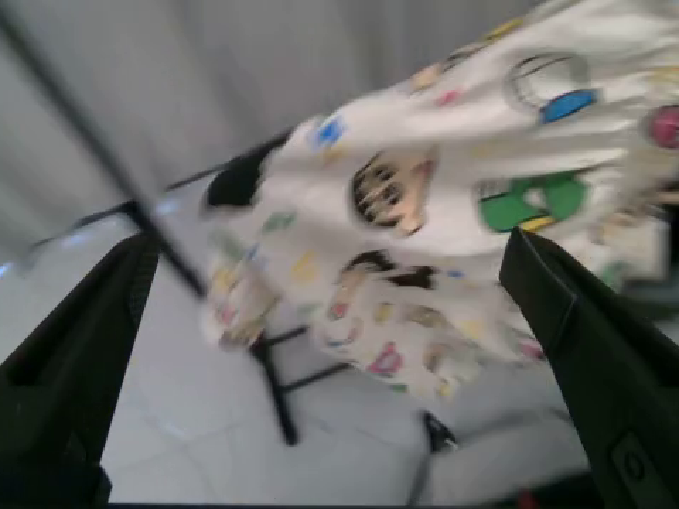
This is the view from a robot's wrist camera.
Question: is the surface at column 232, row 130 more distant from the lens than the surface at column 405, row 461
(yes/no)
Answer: Yes.

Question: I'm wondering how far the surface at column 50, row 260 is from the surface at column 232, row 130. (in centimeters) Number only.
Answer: 84

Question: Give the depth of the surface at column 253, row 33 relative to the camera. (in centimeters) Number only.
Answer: 138

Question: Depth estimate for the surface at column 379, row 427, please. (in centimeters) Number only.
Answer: 115

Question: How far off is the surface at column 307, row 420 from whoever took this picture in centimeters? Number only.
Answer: 118

